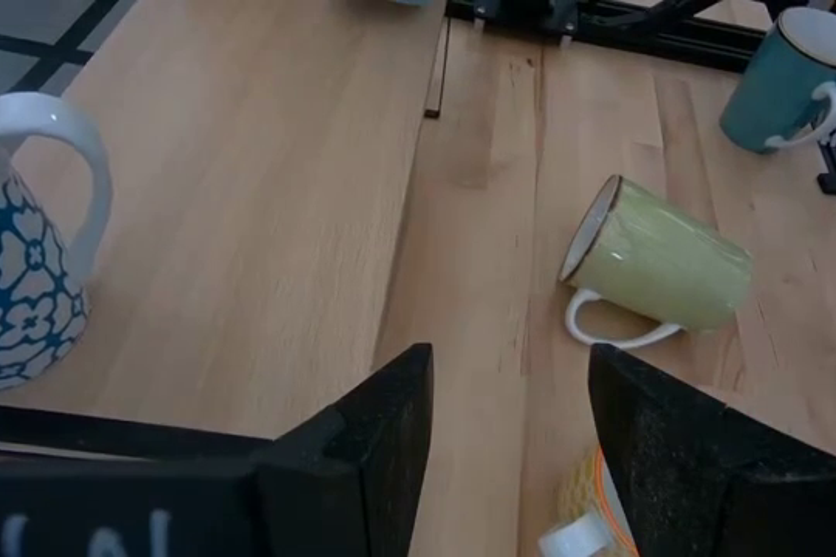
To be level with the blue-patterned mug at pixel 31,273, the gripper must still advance 6.1 cm.
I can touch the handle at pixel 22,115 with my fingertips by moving 13.9 cm left, 5.2 cm up and 5.2 cm forward.
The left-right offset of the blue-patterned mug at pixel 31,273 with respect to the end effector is 15.9 cm left.
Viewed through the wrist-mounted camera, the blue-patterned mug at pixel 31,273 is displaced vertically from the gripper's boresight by 0.2 cm up.
